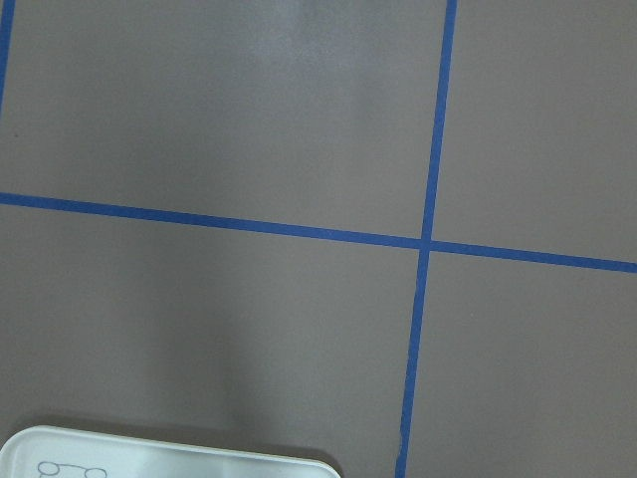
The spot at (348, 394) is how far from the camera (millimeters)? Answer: 433 mm
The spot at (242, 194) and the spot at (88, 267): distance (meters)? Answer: 0.152 m
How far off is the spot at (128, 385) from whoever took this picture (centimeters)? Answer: 41.5 cm
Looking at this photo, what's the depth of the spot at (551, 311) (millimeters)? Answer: 449 mm
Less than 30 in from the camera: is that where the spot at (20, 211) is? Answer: yes
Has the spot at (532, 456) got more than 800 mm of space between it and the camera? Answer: no
